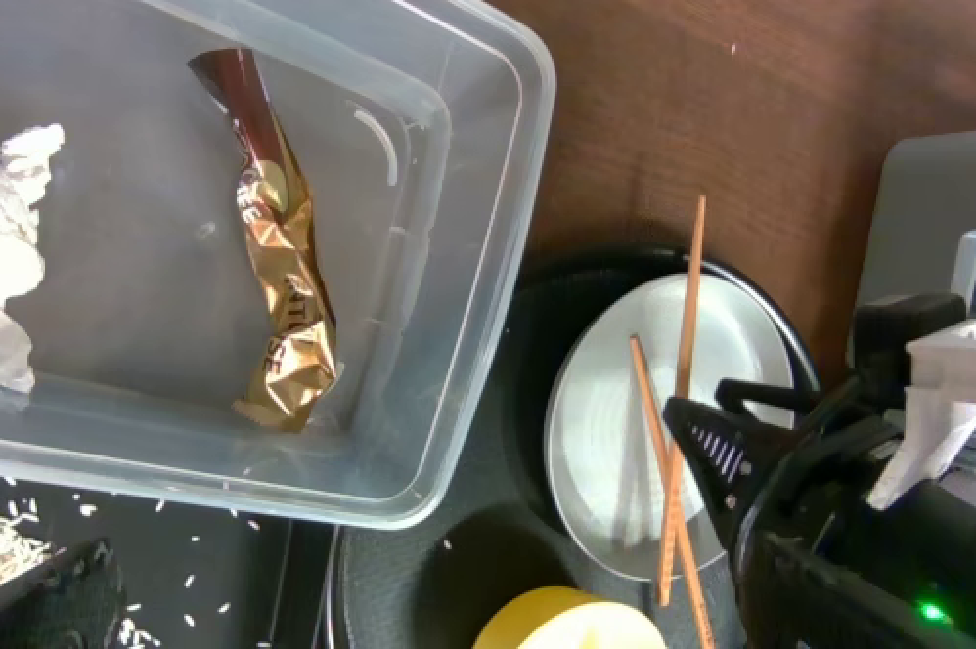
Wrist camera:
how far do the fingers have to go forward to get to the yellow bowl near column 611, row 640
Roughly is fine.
19 cm
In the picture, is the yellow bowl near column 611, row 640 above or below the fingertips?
Below
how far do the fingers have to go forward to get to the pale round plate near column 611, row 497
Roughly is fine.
24 cm
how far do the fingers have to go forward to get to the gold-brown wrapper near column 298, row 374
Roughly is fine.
17 cm
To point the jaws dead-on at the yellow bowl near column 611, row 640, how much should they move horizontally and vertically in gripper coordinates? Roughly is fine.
Right by 10 cm, then down by 24 cm
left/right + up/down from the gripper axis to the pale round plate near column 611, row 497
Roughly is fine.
Right by 11 cm, then down by 18 cm
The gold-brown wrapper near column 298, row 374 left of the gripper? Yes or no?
Yes
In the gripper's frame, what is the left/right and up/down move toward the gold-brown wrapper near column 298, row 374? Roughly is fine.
Left by 6 cm, then down by 6 cm
